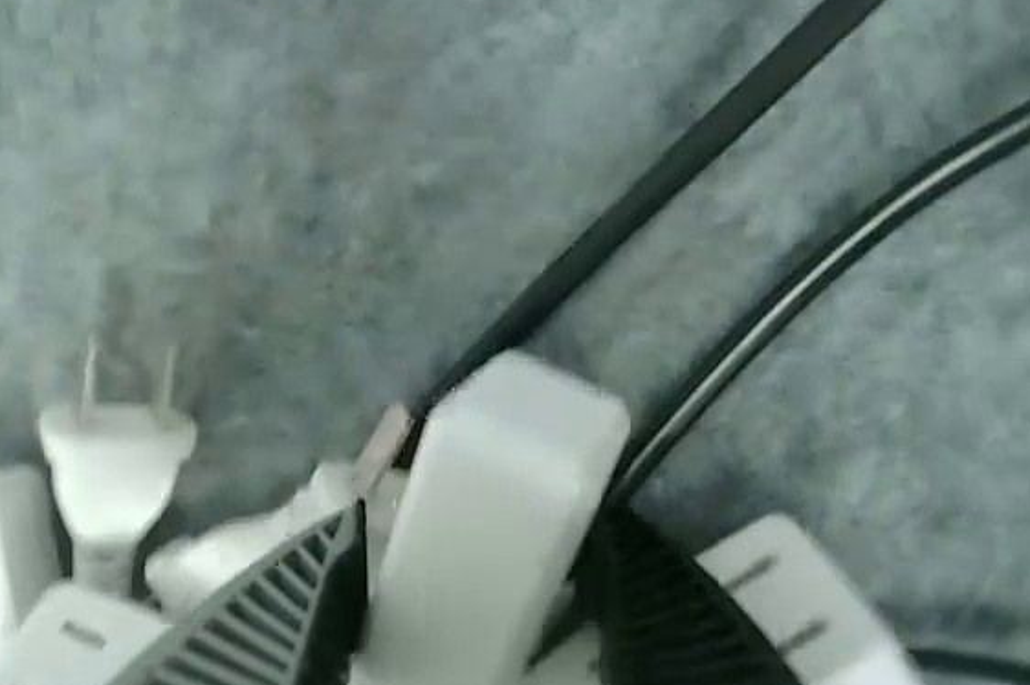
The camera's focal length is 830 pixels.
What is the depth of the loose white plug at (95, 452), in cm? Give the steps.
Actual size ≈ 2.5 cm
Endpoints: (37, 427), (173, 486)
Size in pixels = √((173 - 37)² + (486 - 427)²) = 148 px
Depth = focal length · actual size / size in pixels = 830 · 2.5 / 148 = 14.0 cm
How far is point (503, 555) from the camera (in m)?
0.10
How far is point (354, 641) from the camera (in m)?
0.11
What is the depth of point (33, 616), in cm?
13.6
